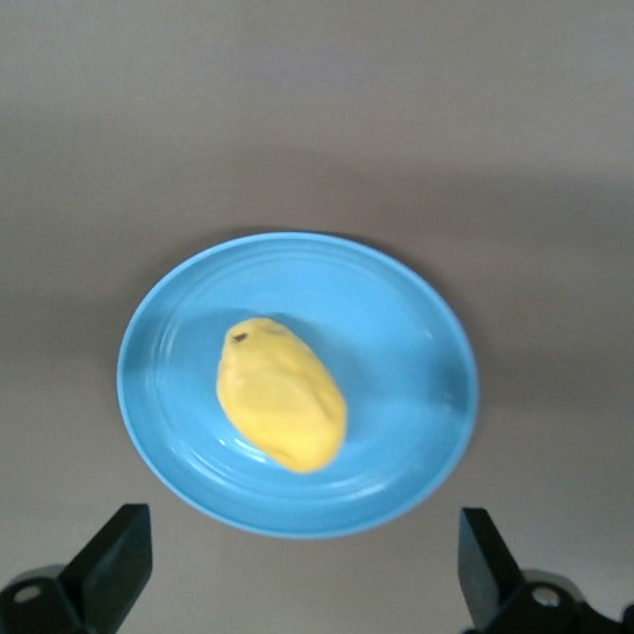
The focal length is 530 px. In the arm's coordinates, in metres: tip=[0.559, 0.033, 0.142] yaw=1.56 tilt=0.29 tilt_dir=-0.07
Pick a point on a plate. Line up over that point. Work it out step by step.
Plate: at (409, 353)
Where the gripper would land: (325, 339)
Gap right in the image ≈ 0.046 m
Gap up in the image ≈ -0.008 m
Image right, in the arm's axes = (cos(yaw), sin(yaw)) = (cos(1.56), sin(1.56)) = (0.011, 1.000)
Image up, in the arm's axes = (-sin(yaw), cos(yaw)) = (-1.000, 0.011)
Move = gap right × image right + gap up × image up = 0.046 × (0.011, 1.000) + (-0.008) × (-1.000, 0.011) = (0.009, 0.046) m
Goal = tip + move = (0.559, 0.033) + (0.009, 0.046) = (0.568, 0.079) m
Distance to move = √(0.009² + 0.046²) = 0.047 m
Already lined up (within 0.02 m)? 0.047 ≥ 0.02, so no
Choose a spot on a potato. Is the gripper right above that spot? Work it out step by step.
Potato: at (280, 394)
Where the gripper would land: (325, 339)
Gap right in the image ≈ -0.020 m
Gap up in the image ≈ -0.008 m
Image right, in the arm's axes = (cos(yaw), sin(yaw)) = (cos(1.56), sin(1.56)) = (0.011, 1.000)
Image up, in the arm's axes = (-sin(yaw), cos(yaw)) = (-1.000, 0.011)
Move = gap right × image right + gap up × image up = -0.020 × (0.011, 1.000) + (-0.008) × (-1.000, 0.011) = (0.008, -0.020) m
Goal = tip + move = (0.559, 0.033) + (0.008, -0.020) = (0.567, 0.013) m
Distance to move = √(0.008² + (-0.020)²) = 0.022 m
Lined up (within 0.02 m)? 0.022 ≥ 0.02, so no
